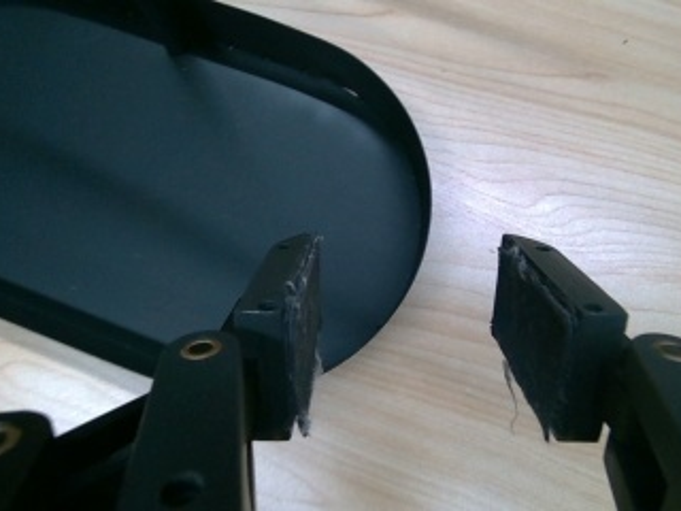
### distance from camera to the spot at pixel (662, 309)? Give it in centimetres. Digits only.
19.7

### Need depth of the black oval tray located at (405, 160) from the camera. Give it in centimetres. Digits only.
21.6

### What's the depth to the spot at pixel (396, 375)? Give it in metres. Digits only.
0.197

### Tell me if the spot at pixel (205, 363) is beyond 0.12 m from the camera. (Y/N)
N

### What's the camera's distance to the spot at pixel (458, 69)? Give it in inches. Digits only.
8.9

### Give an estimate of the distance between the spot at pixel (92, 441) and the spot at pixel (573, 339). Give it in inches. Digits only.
2.9

